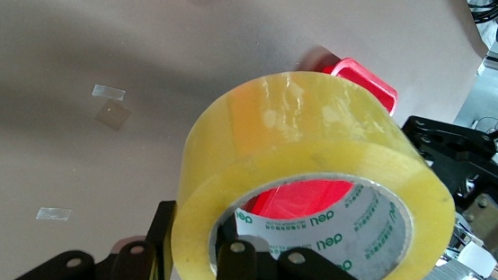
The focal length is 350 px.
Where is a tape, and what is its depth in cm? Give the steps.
Pixel: (294, 126)
Endpoints: (179, 187), (442, 184)
Apparent size = √((442 − 179)² + (187 − 184)²) = 263 px
Actual size ≈ 9.5 cm
Distance from the camera = focal length × actual size / apparent size = 350 × 9.5 / 263 = 12.6 cm
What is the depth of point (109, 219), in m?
0.384
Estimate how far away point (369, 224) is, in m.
0.165
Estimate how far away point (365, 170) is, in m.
0.118
